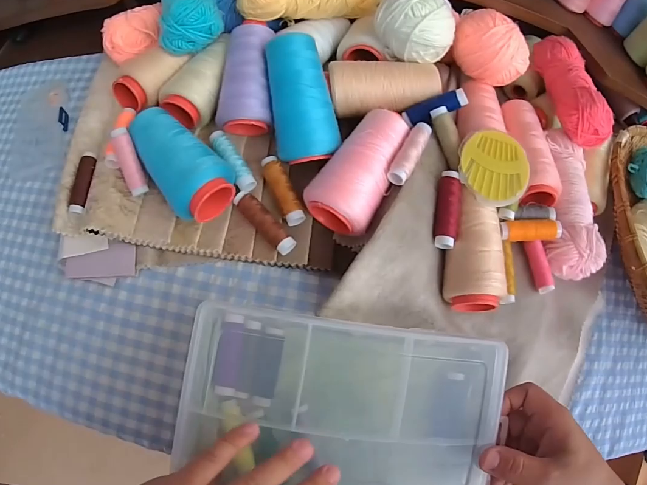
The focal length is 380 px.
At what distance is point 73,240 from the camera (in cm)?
28.3

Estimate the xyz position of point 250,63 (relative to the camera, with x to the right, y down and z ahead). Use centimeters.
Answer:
(-6.1, -15.9, 30.2)

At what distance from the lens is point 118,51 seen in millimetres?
304

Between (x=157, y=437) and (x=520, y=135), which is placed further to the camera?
(x=520, y=135)

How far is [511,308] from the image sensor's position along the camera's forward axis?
0.294 meters

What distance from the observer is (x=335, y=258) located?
1.015ft

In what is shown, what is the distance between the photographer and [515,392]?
252mm

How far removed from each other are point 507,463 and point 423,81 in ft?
1.036

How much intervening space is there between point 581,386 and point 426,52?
359mm

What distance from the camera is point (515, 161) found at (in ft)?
0.916

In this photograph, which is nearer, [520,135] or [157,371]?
[157,371]

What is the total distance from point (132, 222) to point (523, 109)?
15.10 inches

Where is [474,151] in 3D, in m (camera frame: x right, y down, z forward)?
(0.126, -0.075, 0.286)

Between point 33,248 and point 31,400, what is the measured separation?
0.155 meters

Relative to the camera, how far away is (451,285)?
0.281 meters

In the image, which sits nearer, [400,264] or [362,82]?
[400,264]

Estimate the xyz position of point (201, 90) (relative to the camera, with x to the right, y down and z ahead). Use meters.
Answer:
(-0.105, -0.136, 0.302)

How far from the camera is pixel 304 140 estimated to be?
29.7 cm

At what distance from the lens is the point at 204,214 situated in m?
0.281

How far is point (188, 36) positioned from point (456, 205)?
27.6cm

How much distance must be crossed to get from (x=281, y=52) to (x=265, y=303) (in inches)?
8.33
